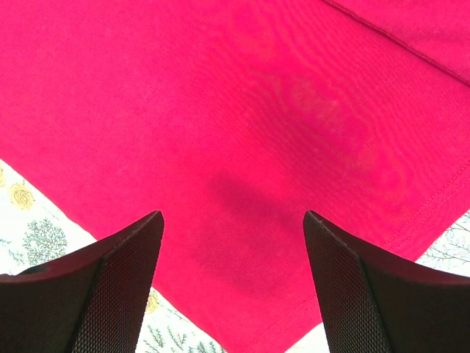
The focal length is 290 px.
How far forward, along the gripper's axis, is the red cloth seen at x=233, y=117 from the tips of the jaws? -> 78 mm
